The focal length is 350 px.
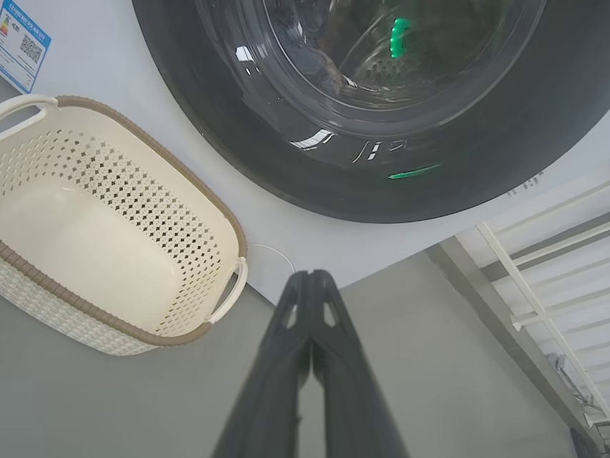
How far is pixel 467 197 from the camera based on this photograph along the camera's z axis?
36.8 cm

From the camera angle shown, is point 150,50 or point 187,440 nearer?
point 150,50

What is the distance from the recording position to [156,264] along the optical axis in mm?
525

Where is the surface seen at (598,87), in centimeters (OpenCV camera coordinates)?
(25.4, -12.2, 27.8)

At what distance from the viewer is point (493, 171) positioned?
0.344 meters

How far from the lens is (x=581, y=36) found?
268mm

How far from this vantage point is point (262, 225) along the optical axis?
511 millimetres

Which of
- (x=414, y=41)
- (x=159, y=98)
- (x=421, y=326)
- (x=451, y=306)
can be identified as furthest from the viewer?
(x=451, y=306)

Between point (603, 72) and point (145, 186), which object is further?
point (145, 186)

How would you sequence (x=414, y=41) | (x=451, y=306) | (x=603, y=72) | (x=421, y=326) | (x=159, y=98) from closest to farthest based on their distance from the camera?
(x=603, y=72)
(x=414, y=41)
(x=159, y=98)
(x=421, y=326)
(x=451, y=306)

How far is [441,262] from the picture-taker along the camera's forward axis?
1.393 metres

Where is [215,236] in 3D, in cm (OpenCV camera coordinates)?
(-12.6, 1.1, 50.1)

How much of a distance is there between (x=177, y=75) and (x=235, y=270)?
263mm

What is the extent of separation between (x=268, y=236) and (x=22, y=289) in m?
0.288

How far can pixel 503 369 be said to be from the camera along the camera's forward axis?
1437mm

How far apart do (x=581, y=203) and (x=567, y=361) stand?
988 mm

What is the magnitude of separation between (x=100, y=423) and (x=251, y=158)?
334mm

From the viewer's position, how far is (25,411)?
345 millimetres

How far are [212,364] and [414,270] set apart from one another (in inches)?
34.21

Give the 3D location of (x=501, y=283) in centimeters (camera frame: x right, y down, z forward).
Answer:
(91.9, 25.6, 158.1)

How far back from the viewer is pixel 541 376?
1603mm

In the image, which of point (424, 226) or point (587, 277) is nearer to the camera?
point (424, 226)

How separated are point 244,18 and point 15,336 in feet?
1.344
